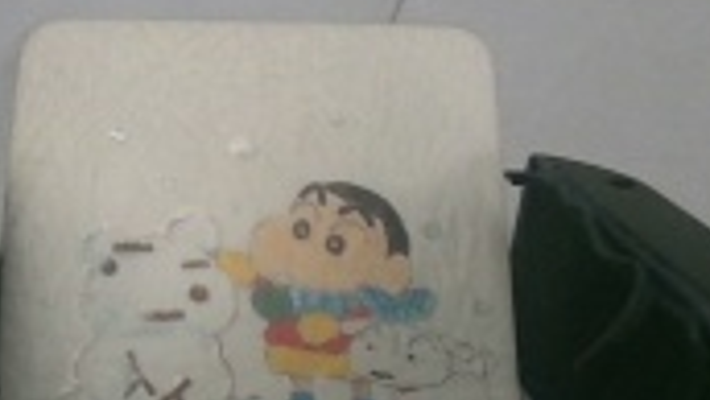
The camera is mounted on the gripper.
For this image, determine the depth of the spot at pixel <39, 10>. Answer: 0.115 metres
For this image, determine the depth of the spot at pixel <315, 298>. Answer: 0.089 metres
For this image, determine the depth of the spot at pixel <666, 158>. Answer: 0.121 metres
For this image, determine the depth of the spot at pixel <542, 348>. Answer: 0.092 metres
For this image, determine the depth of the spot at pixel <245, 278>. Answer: 0.089 metres
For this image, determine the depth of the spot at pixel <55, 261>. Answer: 0.087 metres
